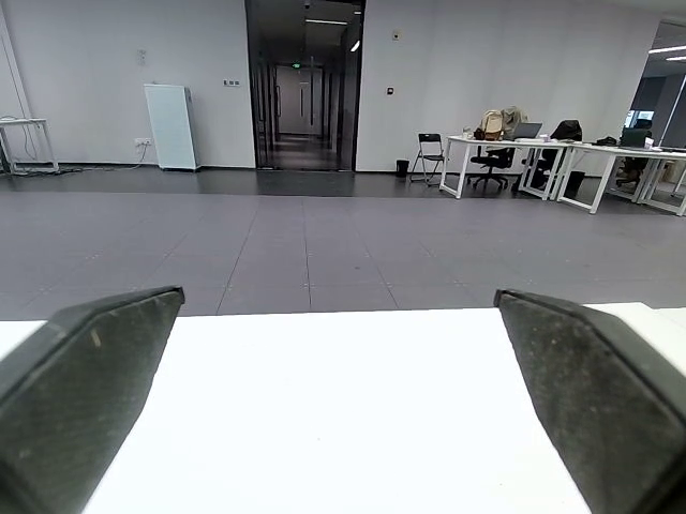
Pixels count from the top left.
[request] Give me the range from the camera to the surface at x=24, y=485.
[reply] 2.1in
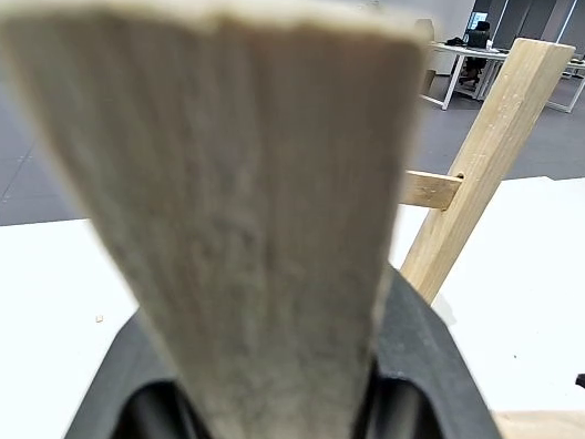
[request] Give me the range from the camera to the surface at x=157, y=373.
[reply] 2.4in
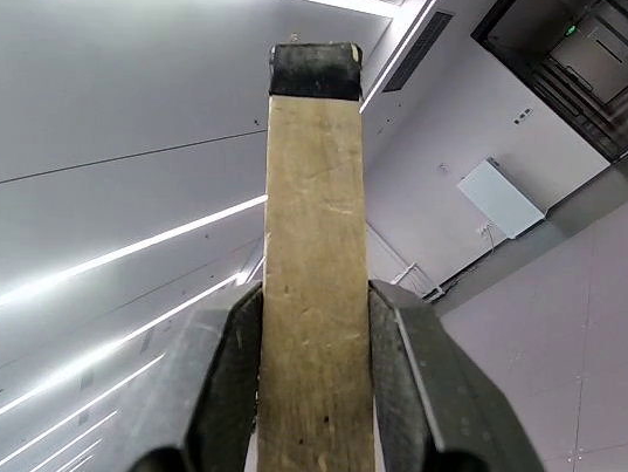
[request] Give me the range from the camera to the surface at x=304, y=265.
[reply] 3.8in
